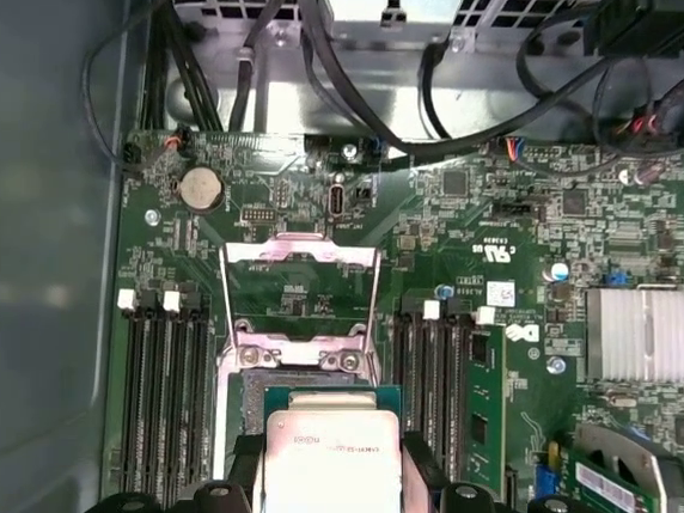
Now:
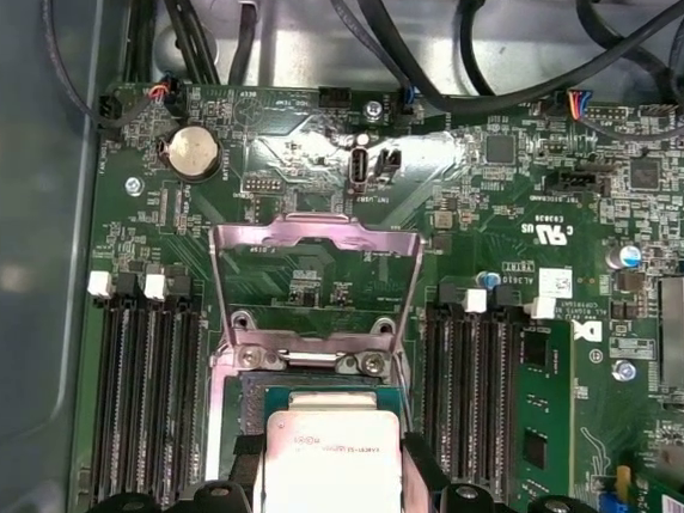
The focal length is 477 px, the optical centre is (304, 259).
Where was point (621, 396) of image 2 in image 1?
[554, 386]
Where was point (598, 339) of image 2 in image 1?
[536, 339]
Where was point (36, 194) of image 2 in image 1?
[77, 229]
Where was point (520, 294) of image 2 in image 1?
[471, 303]
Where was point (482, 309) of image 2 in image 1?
[436, 316]
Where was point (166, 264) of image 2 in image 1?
[180, 282]
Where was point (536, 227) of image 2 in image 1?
[484, 248]
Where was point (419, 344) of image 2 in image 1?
[388, 345]
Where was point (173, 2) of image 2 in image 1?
[182, 61]
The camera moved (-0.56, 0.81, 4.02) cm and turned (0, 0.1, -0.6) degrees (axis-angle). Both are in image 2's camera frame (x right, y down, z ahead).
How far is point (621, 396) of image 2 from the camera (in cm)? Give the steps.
Match in image 1: (554, 386)
Lens distortion: small
Corrected for the turn = (554, 386) rotated by (0, -0.1, 0.6) degrees = (552, 388)
Parallax in x = 552 − 621 = -69 px
Pixels from centre = 552 − 304 = 248 px
Depth = (focal length × move right − pixels from centre × move ahead) ÷ parallax = (477 × (-0.56) − 248 × 4.02) ÷ (-69) = (-267.12 − 996.96) ÷ (-69) = -1264.08 ÷ (-69) = 18.3 cm
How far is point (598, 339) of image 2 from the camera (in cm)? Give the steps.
Match in image 1: (536, 339)
Lens distortion: small
Corrected for the turn = (536, 339) rotated by (0, -0.1, 0.6) degrees = (534, 341)
Parallax in x = 534 − 598 = -64 px
Pixels from centre = 534 − 304 = 230 px
Depth = (focal length × move right − pixels from centre × move ahead) ÷ parallax = (477 × (-0.56) − 230 × 4.02) ÷ (-64) = (-267.12 − 924.6) ÷ (-64) = -1191.72 ÷ (-64) = 18.6 cm
